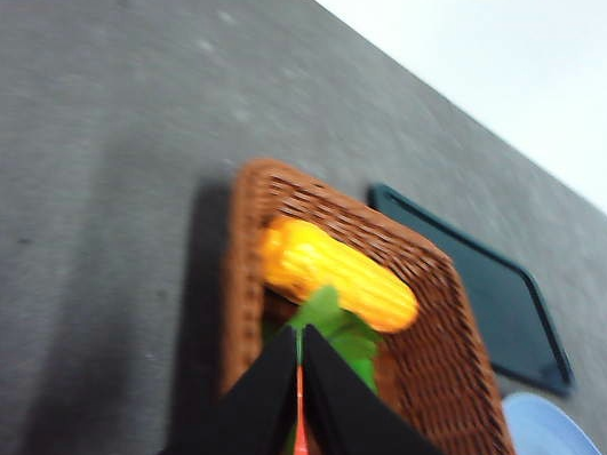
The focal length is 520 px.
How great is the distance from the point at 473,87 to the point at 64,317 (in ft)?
2.579

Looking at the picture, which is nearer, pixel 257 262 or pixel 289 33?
pixel 257 262

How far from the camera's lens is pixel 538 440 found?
455 mm

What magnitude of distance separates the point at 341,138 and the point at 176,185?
23.8 centimetres

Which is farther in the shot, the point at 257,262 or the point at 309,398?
the point at 257,262

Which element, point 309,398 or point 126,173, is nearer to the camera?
point 309,398

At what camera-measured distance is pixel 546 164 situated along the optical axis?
3.327 feet

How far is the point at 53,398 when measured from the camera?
229mm

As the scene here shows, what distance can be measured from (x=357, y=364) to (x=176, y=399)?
0.099 metres

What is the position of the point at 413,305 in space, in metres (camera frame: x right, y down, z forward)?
(0.076, 0.054, 0.360)

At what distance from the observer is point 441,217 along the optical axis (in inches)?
23.28

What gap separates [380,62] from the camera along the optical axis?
76.4 centimetres

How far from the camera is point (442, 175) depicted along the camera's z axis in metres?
0.665

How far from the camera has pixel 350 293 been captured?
12.48 inches

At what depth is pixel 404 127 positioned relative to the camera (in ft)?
2.221

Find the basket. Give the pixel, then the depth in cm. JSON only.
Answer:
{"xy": [440, 338], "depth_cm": 36.7}

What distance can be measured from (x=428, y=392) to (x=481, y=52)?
0.636m

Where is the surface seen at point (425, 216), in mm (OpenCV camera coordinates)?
(131, -12, 553)
